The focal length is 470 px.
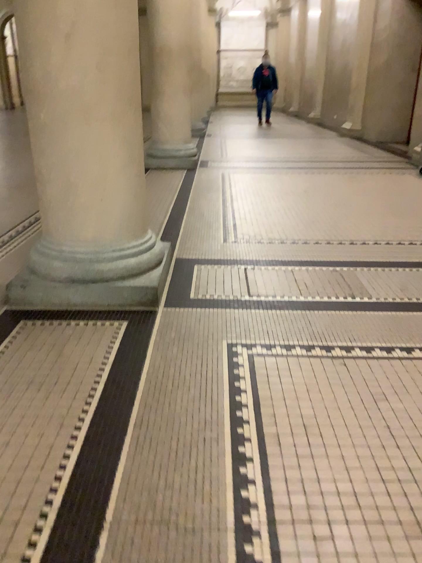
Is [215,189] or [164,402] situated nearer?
[164,402]

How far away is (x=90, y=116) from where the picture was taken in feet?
6.67

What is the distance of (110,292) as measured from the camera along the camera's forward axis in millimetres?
2209

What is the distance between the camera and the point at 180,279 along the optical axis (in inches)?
101

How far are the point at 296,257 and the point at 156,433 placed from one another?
178 centimetres

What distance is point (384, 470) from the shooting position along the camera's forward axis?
1.31m

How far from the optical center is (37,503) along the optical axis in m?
1.18

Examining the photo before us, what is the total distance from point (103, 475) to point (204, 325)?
0.91 m

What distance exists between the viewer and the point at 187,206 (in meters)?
4.09

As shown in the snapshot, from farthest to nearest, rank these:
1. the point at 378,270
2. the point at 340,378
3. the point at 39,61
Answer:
the point at 378,270 → the point at 39,61 → the point at 340,378

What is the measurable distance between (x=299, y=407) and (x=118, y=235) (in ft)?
4.01

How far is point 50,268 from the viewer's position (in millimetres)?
2256

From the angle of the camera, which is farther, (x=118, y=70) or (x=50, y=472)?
(x=118, y=70)

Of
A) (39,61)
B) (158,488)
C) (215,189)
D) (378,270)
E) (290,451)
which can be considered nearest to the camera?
(158,488)

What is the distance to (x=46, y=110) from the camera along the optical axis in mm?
2025

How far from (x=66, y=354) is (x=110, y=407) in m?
0.40

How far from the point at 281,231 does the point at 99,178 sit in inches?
67.6

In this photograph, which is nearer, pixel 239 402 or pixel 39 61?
pixel 239 402

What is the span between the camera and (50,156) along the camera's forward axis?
211 centimetres

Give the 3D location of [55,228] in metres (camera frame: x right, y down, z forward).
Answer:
(-0.75, -0.22, 2.26)

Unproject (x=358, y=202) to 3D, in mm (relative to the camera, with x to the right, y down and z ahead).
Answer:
(1384, -681, 4371)

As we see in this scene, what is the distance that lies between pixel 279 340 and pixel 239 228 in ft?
5.53

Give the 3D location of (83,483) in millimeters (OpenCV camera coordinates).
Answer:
(-336, 553, 1243)
